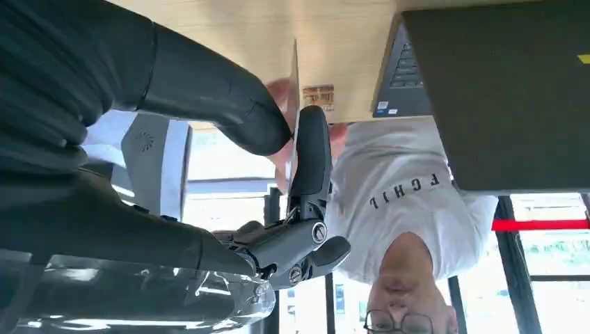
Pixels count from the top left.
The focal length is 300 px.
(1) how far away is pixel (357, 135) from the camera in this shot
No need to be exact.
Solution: Approximately 873 mm.
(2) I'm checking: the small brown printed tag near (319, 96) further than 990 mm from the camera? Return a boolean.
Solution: False
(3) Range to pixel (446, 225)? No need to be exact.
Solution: Approximately 774 mm.
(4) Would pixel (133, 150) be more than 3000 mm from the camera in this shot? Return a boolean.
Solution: False
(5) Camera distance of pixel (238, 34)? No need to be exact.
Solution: Approximately 400 mm.
